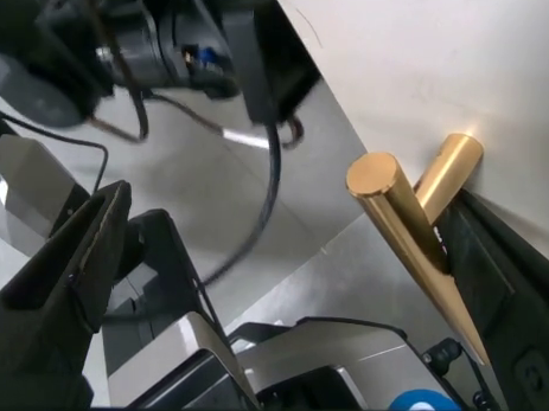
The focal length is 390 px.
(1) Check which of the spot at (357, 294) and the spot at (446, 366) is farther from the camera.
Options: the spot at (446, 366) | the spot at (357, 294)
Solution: the spot at (357, 294)
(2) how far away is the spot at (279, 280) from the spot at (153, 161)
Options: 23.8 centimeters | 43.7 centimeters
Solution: 43.7 centimeters
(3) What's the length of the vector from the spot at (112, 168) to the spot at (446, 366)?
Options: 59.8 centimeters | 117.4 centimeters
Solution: 59.8 centimeters
